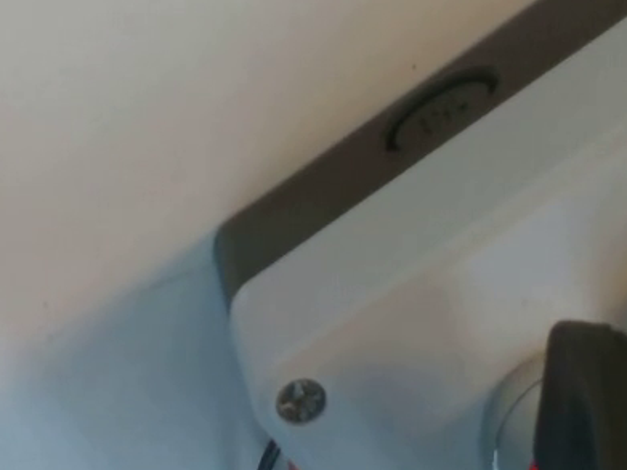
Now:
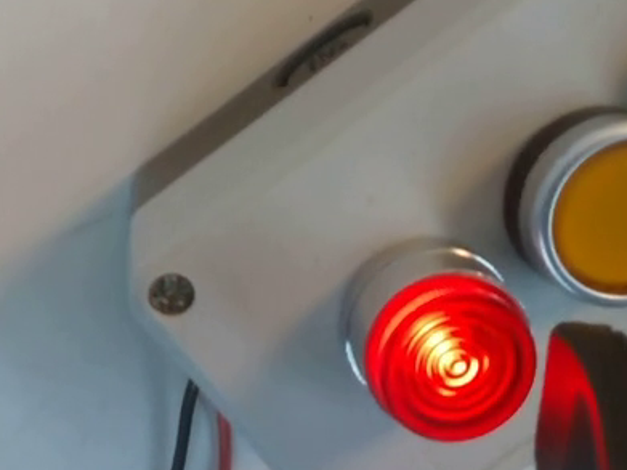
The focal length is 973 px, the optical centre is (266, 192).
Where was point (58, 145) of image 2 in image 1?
[137, 197]
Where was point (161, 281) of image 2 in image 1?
[290, 387]
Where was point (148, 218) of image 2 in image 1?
[260, 302]
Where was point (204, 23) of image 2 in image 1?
[301, 70]
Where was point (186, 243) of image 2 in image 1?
[320, 345]
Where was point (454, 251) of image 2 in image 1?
hidden
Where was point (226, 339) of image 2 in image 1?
[357, 450]
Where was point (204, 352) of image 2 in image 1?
[332, 463]
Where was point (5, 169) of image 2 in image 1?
[79, 222]
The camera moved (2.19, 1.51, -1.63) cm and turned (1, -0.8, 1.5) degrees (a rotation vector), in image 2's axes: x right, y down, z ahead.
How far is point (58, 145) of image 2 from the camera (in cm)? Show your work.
In image 1: (137, 197)
Lens distortion: small
With the camera's turn undone = (137, 197) rotated by (-1, 0.8, -1.5) degrees = (151, 217)
Shift in x = 151 - 58 = 93 px
Pixels from centre = 151 - 266 = -115 px
Depth = (focal length * move right - pixels from centre * move ahead) / shift = (973 * 2.19 - (-115) * (-1.63)) / 93 = (2130.87 - 187.45) / 93 = 1943.42 / 93 = 20.9 cm
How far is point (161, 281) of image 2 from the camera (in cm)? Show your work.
In image 1: (290, 387)
Lens distortion: small
With the camera's turn undone = (290, 387) rotated by (-1, 0.8, -1.5) degrees = (309, 404)
Shift in x = 309 - 161 = 148 px
Pixels from centre = 309 - 266 = 43 px
Depth = (focal length * move right - pixels from centre * move ahead) / shift = (973 * 2.19 - 43 * (-1.63)) / 148 = (2130.87 - (-70.09)) / 148 = 2200.96 / 148 = 14.9 cm
